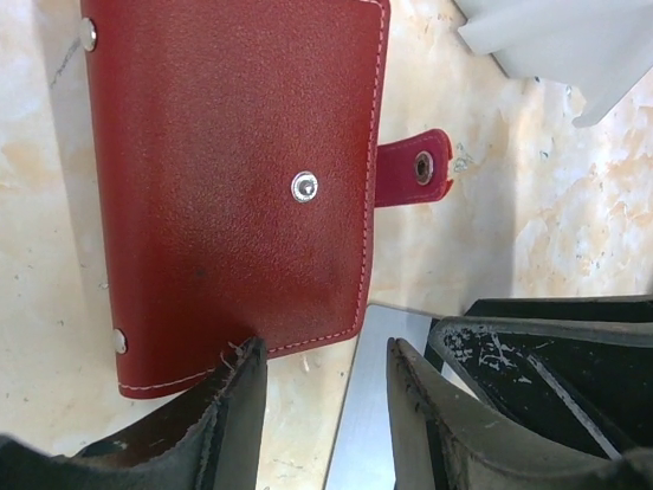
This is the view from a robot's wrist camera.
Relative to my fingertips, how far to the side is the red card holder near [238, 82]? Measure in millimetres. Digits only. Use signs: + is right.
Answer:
-21
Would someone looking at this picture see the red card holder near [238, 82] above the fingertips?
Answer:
yes
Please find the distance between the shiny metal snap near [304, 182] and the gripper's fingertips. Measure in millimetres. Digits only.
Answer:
48
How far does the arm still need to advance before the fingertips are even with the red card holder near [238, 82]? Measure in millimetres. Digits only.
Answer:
36
